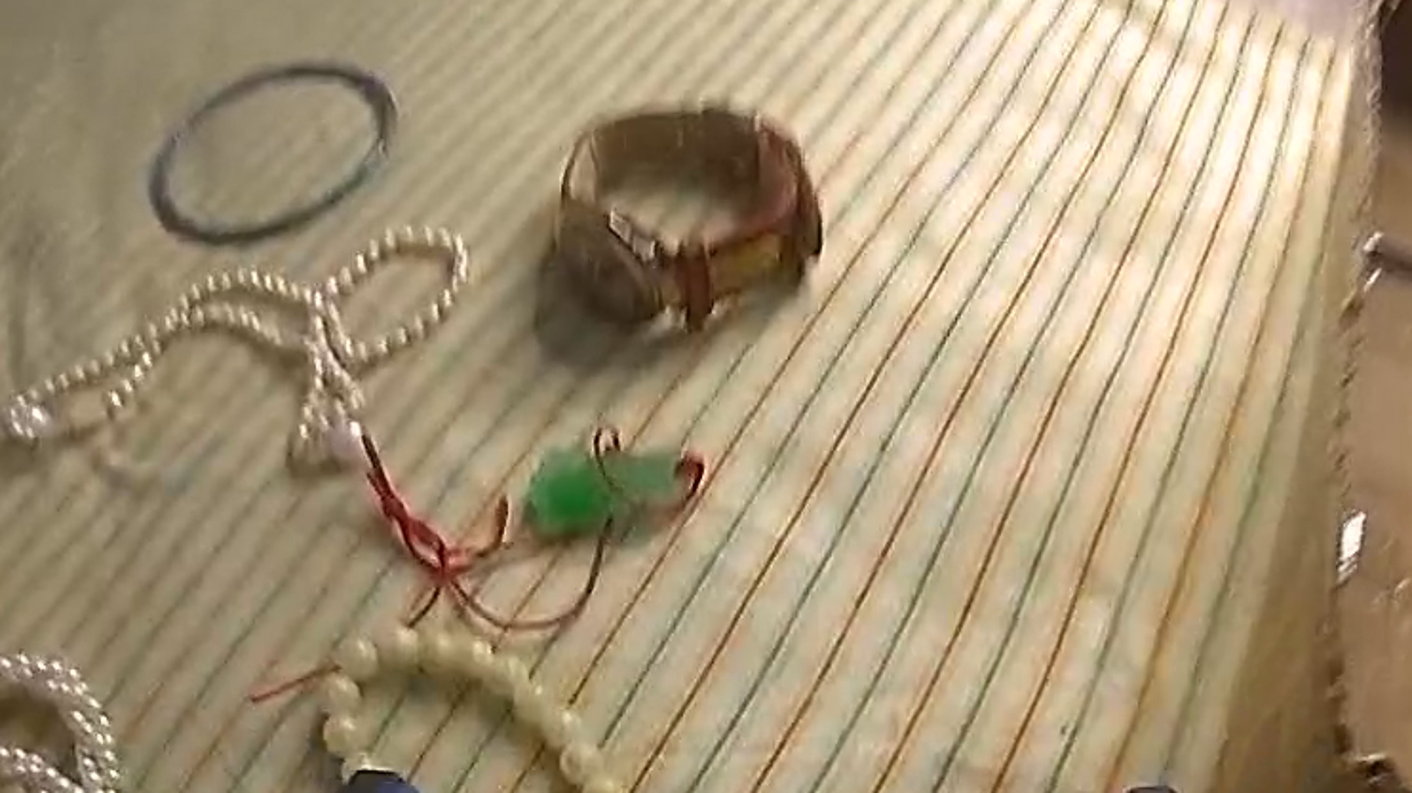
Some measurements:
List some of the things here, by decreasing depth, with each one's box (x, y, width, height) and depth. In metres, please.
1. pearl necklace: [4, 226, 466, 242]; 0.260 m
2. brown wristwatch: [554, 106, 268, 225]; 0.245 m

